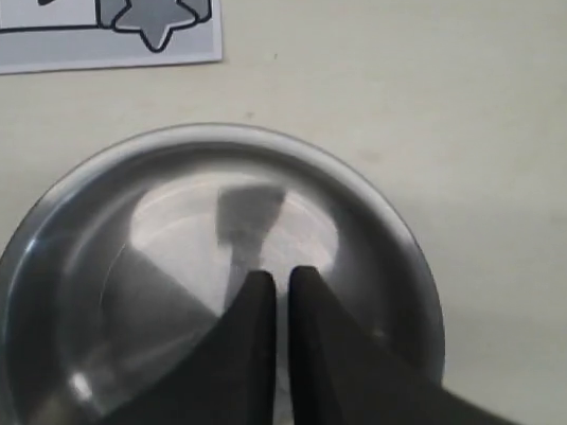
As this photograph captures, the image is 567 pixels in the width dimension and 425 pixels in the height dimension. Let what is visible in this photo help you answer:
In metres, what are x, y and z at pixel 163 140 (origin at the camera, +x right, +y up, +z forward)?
(-0.047, 0.028, 0.203)

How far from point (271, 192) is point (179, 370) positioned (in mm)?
170

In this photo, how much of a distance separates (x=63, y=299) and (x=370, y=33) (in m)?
0.187

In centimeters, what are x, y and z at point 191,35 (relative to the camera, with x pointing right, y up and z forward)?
(-4.3, 8.3, 24.1)

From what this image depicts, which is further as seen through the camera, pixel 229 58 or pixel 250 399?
pixel 229 58

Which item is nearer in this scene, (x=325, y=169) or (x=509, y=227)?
(x=325, y=169)

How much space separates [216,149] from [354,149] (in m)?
0.068

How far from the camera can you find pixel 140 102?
24.2 cm

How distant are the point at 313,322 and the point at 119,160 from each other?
13.9 cm

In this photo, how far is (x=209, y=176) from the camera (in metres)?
0.240

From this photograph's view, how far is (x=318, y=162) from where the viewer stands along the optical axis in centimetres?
20.7

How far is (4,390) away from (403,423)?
194 millimetres

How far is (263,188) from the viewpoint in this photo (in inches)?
9.54

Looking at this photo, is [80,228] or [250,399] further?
[80,228]

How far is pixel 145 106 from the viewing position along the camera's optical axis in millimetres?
243

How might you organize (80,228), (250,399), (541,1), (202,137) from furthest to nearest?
1. (541,1)
2. (80,228)
3. (202,137)
4. (250,399)

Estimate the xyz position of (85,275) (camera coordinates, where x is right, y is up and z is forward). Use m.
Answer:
(-0.090, -0.028, 0.238)

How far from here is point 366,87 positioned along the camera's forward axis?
0.247 metres

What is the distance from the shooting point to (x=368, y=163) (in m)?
0.249

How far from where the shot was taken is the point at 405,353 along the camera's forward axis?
0.746 feet

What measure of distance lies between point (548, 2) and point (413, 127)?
0.282ft

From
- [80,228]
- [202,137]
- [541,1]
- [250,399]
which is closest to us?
[250,399]

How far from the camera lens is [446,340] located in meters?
0.255
